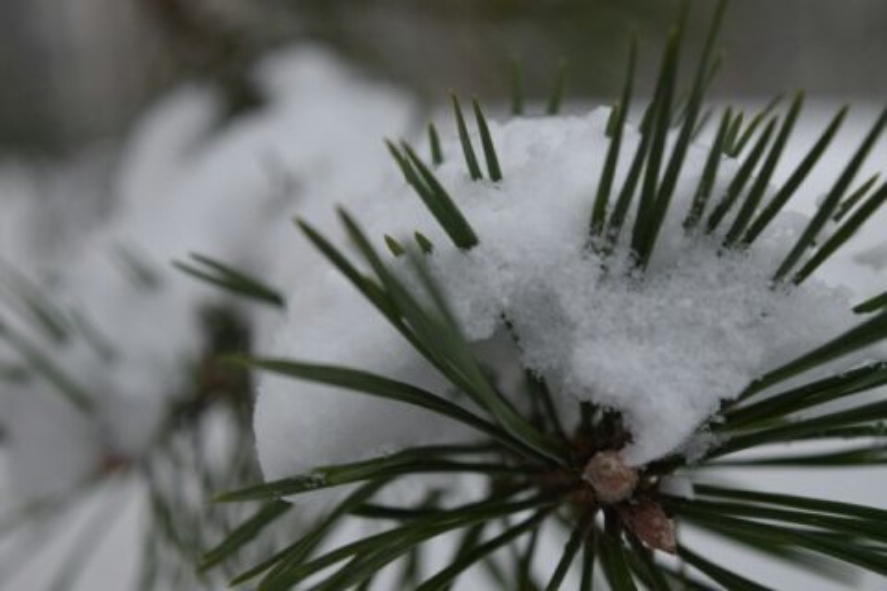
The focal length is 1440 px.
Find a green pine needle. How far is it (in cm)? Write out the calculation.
Location: (793, 180)
Opposite edges: (745, 244), (847, 108)
Apparent span = √((847 - 745)² + (244 - 108)²) = 170 px
True span ≈ 2.2 cm
Depth = focal length · true span / apparent span = 1440 · 2.2 / 170 = 18.6 cm
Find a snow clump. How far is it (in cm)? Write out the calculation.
Location: (549, 309)
Opposite edges: (272, 348), (843, 292)
Apparent span = √((843 - 272)² + (348 - 292)²) = 574 px
True span ≈ 7.6 cm
Depth = focal length · true span / apparent span = 1440 · 7.6 / 574 = 19.1 cm
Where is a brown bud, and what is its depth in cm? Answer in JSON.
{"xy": [649, 523], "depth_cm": 18.9}
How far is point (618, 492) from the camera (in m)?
0.19
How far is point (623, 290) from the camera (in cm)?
18.9
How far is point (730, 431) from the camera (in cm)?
18.5
